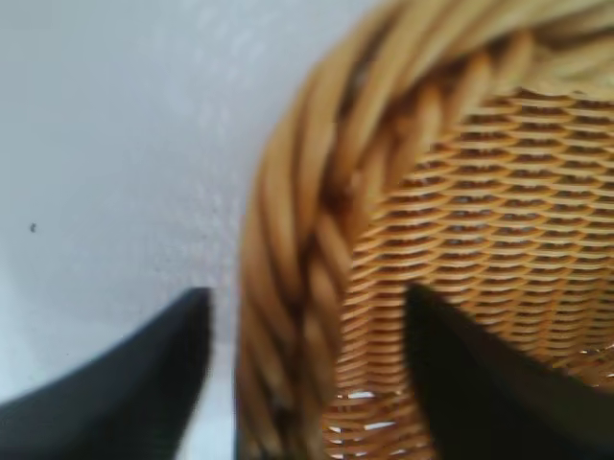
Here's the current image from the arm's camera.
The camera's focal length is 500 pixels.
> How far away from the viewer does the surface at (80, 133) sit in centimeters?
about 13.6 centimetres
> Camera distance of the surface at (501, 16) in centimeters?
about 13.9 centimetres
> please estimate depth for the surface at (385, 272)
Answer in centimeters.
about 17.1 centimetres
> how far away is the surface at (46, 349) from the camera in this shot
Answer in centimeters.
about 16.2 centimetres
